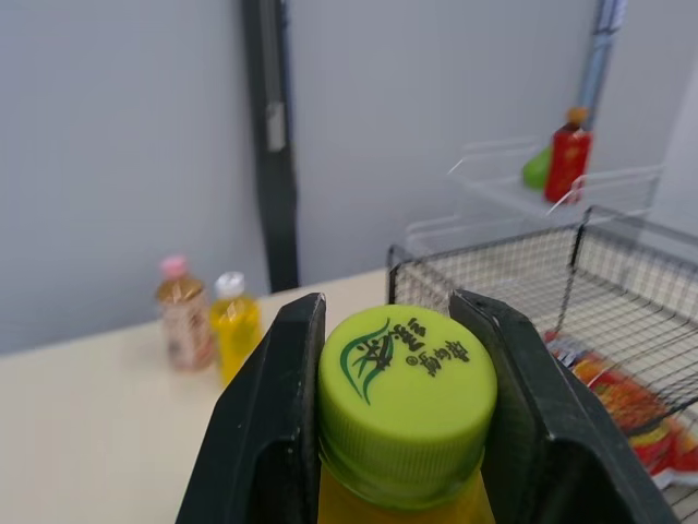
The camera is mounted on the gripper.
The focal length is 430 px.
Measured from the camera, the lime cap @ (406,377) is 2.9 in away.
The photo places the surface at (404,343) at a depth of 3.1 in.
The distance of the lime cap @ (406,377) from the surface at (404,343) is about 0.3 in.
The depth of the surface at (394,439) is 2.5 in.
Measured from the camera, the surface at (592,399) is 2.5 in away.
